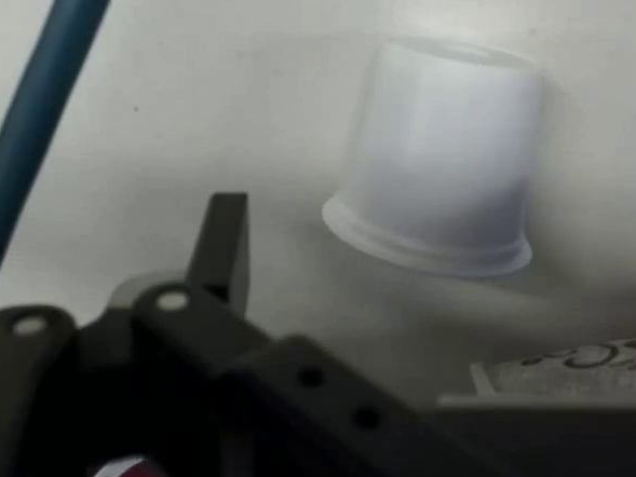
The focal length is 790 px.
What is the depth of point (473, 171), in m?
0.168
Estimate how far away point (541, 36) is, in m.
0.195
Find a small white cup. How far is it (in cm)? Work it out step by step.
Position in the image: (445, 155)
Edge pixels: (347, 144), (534, 171)
Size in the image = sqrt((534 - 347)^2 + (171 - 144)^2) = 189 px
Physical size: about 4.3 cm
Distance = focal length * physical size / size in the image = 790 * 4.3 / 189 = 18.0 cm
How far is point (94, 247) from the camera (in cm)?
22.9
